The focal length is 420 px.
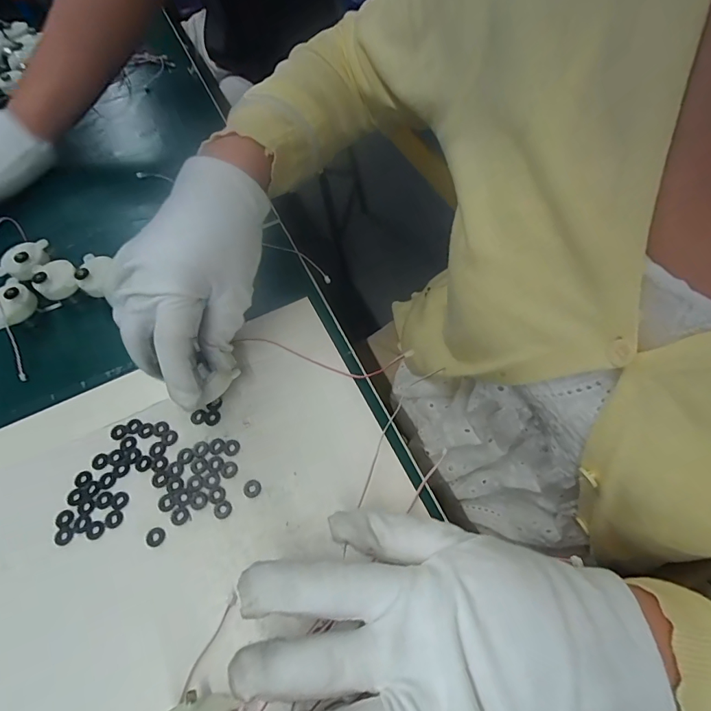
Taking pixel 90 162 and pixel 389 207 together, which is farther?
pixel 389 207

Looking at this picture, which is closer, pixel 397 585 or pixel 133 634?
pixel 397 585

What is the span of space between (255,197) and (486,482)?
278 mm

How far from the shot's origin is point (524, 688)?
0.17 meters

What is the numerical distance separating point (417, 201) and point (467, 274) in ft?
4.05

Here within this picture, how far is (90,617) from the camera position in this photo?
23.5 centimetres

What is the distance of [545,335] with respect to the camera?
0.23m

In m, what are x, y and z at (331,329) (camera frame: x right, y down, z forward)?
(-0.018, -0.020, 0.323)

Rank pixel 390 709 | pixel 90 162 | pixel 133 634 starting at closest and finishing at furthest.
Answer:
pixel 390 709, pixel 133 634, pixel 90 162

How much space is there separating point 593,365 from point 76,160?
0.53 m

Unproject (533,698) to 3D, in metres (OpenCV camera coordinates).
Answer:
(0.070, 0.134, 0.167)

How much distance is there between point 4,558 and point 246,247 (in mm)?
235

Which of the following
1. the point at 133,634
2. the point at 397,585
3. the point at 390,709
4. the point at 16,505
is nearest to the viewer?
the point at 390,709

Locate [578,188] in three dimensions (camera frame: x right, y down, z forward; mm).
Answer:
(105, -79, 200)

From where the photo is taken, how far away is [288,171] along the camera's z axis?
1.019 ft

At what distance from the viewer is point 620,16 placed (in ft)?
0.57

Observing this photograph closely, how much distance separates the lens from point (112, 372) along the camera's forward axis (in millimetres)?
314

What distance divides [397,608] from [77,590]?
18.6 centimetres

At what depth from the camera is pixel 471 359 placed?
287mm

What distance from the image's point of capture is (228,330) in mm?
278

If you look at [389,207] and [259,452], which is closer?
[259,452]

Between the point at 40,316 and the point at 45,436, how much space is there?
11.1 cm

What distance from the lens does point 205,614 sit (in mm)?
230
